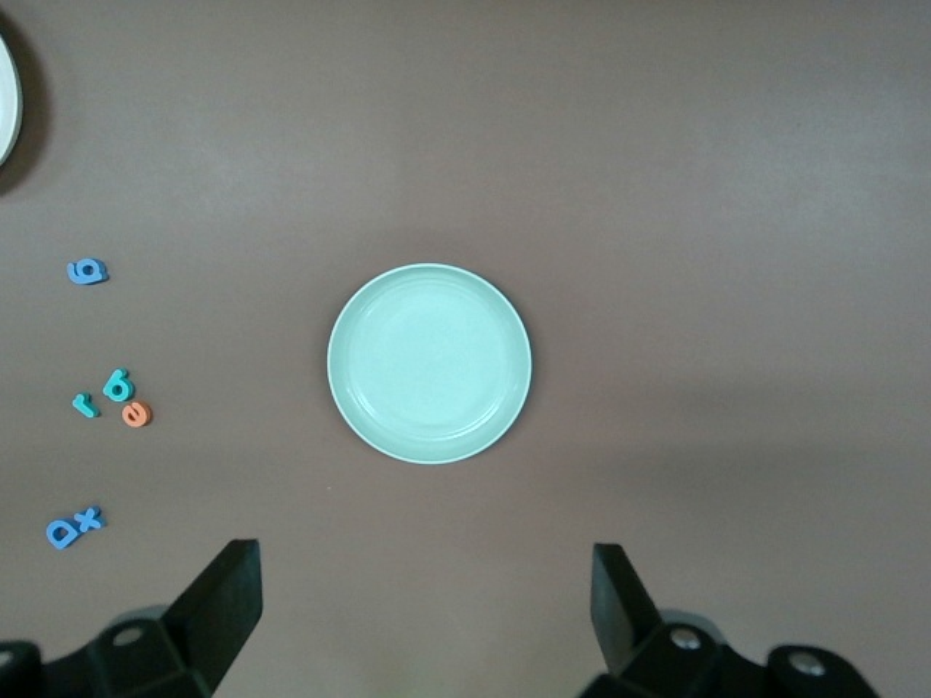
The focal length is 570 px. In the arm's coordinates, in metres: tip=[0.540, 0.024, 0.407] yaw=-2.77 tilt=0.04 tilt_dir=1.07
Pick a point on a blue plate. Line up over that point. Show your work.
Blue plate: pixel (428, 356)
Where the gripper would land: (467, 353)
Gap right in the picture ≈ -0.039 m
Gap up in the picture ≈ -0.004 m
Picture right, in the arm's axes = (cos(yaw), sin(yaw)) = (cos(-2.77), sin(-2.77)) = (-0.932, -0.363)
Picture up, in the arm's axes = (-sin(yaw), cos(yaw)) = (0.363, -0.932)
Move = gap right * picture right + gap up * picture up = -0.039 * (-0.932, -0.363) + (-0.004) * (0.363, -0.932) = (0.035, 0.018) m
Target = tip + move = (0.540, 0.024) + (0.035, 0.018) = (0.575, 0.042) m
Distance to move = sqrt(0.035^2 + 0.018^2) = 0.039 m
Lined up before the move (within 0.02 m)? 0.039 >= 0.02, so no
